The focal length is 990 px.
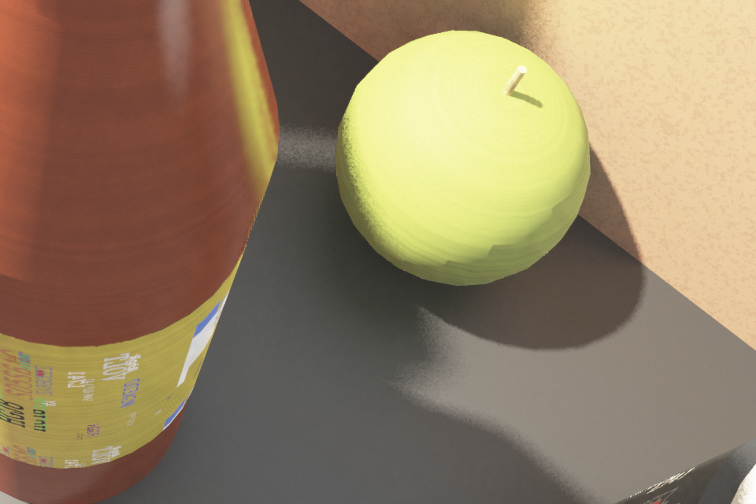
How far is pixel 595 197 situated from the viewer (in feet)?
1.094

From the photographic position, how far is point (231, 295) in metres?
0.294

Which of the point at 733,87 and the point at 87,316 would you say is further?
the point at 733,87

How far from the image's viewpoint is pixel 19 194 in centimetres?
12.5

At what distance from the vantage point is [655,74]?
0.285 metres

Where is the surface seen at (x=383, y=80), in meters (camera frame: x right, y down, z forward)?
(0.002, -0.048, 0.274)

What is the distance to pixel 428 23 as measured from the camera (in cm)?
32.3

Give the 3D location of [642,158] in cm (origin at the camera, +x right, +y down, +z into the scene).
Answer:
(8.3, -2.9, 31.0)

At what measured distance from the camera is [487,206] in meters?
0.262

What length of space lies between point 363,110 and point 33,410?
0.424 feet

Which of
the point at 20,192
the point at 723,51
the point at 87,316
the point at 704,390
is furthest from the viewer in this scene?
the point at 704,390

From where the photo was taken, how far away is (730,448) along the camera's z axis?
319mm

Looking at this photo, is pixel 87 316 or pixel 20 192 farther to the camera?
pixel 87 316

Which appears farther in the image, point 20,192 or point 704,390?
point 704,390

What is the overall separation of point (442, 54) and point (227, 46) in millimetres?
154

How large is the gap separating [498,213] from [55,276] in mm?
150

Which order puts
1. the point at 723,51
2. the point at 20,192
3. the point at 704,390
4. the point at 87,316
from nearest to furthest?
the point at 20,192 < the point at 87,316 < the point at 723,51 < the point at 704,390

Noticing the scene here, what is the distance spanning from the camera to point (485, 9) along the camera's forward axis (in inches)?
12.01

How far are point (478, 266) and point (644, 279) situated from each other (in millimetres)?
91

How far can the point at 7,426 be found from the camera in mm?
197

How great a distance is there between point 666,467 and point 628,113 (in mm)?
111

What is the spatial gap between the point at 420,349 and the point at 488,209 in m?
0.060

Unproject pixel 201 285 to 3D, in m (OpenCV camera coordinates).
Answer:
(-0.028, 0.005, 0.156)
